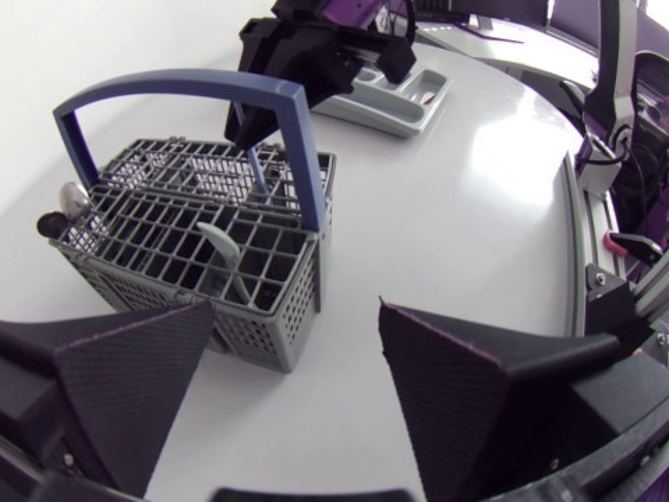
What distance is the surface at <271, 105> from the camera at? I need it in centimetres. Write numbers in words. -> Thirteen centimetres.
Give me the depth of the surface at <450, 300>. I need it in centimetres. Write numbers in words. -> Thirty centimetres.
The surface at <286, 64> further away than the surface at <114, 53>? -> Nope.
Camera-to-surface at <467, 78> range? I need it in centimetres. Write numbers in words. -> Sixty-seven centimetres.
i need the depth for the surface at <297, 492>
I need it in centimetres. Write numbers in words. -> Nineteen centimetres.
Is the surface at <174, 207> less than 10 centimetres out from the lens? -> Nope.
How far is the surface at <297, 492> located from the surface at <467, 78>? I need it in centimetres. Write numbers in words. -> Eighty-seven centimetres.
